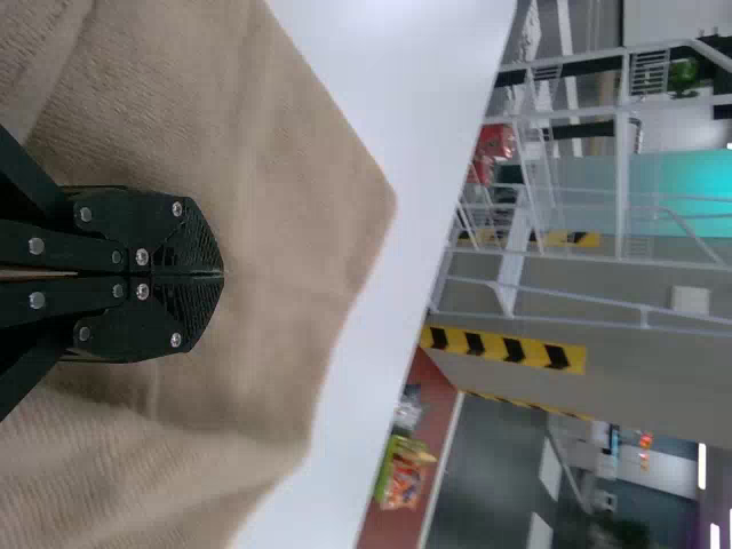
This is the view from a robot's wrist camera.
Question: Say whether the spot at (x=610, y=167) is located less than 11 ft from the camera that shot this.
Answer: yes

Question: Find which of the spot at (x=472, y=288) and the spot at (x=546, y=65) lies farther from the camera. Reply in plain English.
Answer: The spot at (x=472, y=288), by depth.

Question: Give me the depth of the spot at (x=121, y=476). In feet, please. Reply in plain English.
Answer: That's 0.5 ft.

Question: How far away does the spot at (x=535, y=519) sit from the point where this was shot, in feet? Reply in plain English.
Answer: Estimated at 18.6 ft.

